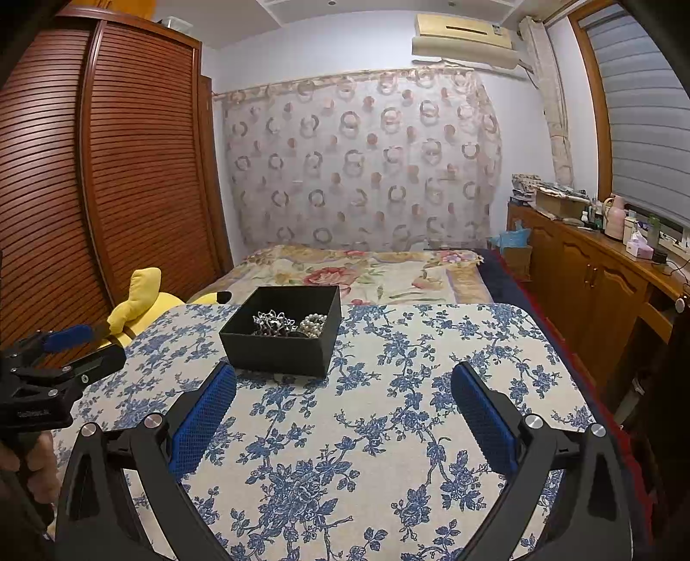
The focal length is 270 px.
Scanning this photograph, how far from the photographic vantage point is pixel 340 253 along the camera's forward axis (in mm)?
1532

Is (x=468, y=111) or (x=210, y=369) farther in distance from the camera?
(x=468, y=111)

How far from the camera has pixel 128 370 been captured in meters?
0.30

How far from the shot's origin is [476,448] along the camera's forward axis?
0.19m

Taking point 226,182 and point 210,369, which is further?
point 226,182

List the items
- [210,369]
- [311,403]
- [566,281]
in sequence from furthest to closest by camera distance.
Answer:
[566,281]
[210,369]
[311,403]

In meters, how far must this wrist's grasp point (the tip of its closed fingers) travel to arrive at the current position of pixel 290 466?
0.14

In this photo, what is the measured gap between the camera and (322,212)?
84.27 inches

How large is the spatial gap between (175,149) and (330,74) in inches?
56.54

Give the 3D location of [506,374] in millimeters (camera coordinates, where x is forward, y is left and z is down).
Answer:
(259, -191, 98)

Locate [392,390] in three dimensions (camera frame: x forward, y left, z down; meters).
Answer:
(0.269, -0.053, 0.106)

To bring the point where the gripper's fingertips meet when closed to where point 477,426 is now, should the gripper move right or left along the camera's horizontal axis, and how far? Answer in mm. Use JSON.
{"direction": "right", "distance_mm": 47}

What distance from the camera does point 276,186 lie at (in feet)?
6.85

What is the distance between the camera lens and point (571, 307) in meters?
1.08

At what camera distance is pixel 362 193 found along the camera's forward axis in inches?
80.00

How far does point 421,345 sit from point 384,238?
1918 mm

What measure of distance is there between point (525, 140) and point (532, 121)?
0.20m

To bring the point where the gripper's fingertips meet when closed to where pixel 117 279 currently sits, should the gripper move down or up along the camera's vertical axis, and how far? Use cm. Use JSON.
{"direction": "up", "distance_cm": 7.9}

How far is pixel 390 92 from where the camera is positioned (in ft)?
5.34

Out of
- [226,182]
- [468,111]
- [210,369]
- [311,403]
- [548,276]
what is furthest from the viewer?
[226,182]

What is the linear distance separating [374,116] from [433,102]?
489mm

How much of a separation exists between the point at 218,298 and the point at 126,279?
0.42 m

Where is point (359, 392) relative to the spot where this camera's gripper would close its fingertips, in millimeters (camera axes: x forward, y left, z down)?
(141, -16, 72)

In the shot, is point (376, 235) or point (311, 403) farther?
point (376, 235)

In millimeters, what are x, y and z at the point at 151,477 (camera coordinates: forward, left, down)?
(39, 47, 45)

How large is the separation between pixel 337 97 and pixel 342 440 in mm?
2237

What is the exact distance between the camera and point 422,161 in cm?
184.1
